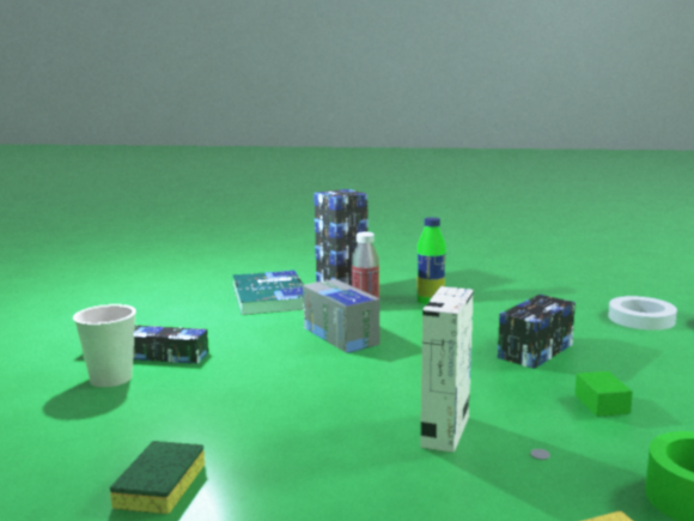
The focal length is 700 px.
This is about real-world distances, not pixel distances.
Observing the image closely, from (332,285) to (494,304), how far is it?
33.7 cm

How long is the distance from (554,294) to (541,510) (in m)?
0.742

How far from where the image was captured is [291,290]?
4.417 feet

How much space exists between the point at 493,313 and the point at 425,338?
523 millimetres

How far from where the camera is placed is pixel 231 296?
55.04 inches

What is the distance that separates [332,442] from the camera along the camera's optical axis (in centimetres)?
84.0

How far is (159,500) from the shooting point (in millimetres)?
707

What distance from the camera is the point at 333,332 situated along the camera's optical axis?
1130 mm

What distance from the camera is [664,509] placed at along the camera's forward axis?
68.7 cm

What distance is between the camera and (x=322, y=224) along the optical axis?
132.8 cm

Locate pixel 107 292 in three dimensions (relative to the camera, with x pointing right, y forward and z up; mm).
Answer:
(-478, 1432, -64)

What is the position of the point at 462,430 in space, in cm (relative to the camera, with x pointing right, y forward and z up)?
(14.1, 85.5, -20.7)

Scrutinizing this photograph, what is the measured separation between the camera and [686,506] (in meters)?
0.668

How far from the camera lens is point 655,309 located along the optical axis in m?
1.253

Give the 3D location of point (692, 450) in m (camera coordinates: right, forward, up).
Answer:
(0.369, 0.738, -0.204)

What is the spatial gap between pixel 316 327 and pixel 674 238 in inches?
45.13
